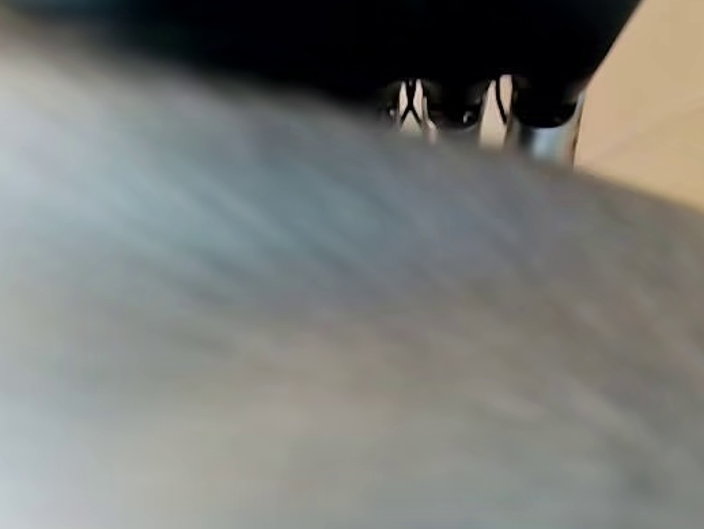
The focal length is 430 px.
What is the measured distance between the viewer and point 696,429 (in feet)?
0.208

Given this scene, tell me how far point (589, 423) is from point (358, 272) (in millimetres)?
41

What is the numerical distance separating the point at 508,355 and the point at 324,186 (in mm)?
38

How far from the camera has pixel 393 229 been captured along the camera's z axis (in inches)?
2.63

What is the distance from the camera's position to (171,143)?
0.210 feet

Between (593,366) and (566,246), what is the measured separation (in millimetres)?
21

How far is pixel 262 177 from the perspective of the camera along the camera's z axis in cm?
6.5

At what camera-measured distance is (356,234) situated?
0.214 ft

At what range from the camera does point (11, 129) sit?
6.0cm

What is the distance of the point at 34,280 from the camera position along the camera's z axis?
0.179 feet

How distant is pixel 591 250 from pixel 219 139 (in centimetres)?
6.5

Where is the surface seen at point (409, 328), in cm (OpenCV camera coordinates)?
(0.8, 0.9, 6.2)

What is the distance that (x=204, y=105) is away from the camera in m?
0.066

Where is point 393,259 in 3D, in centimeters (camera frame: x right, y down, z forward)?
(0.6, -0.1, 6.5)

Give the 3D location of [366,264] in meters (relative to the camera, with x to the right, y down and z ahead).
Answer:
(0.002, 0.000, 0.064)

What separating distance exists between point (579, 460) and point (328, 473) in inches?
1.40

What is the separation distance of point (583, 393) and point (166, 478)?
5.9 centimetres

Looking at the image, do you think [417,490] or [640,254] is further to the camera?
[640,254]

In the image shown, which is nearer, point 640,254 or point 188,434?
point 188,434

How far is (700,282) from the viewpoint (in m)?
0.080
